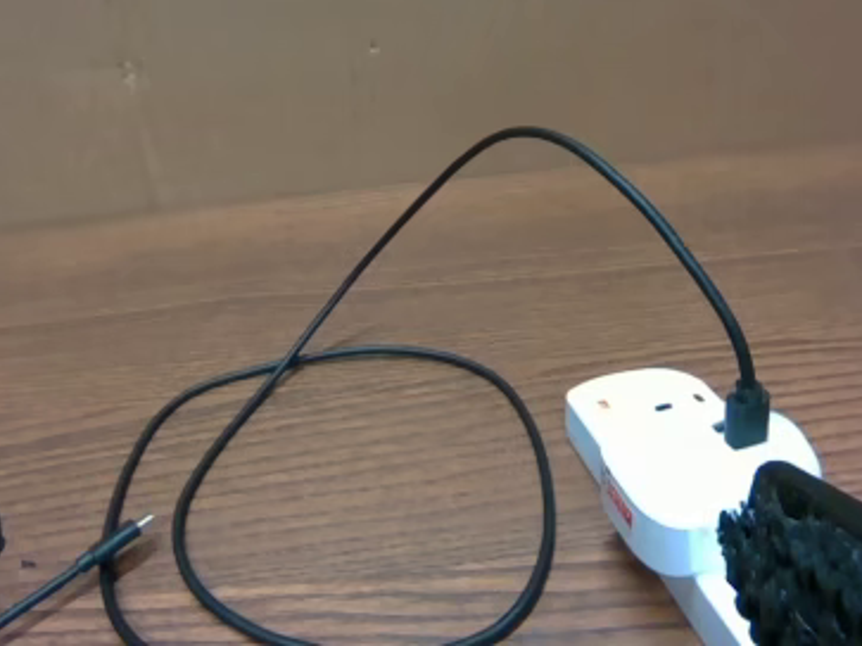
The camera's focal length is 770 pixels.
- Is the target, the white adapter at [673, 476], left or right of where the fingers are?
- That's right.
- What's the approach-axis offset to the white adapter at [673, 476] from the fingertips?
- Looks like 127 millimeters.
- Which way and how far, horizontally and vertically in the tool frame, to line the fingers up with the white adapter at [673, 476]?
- You'd move 100 millimeters to the right and 116 millimeters down.
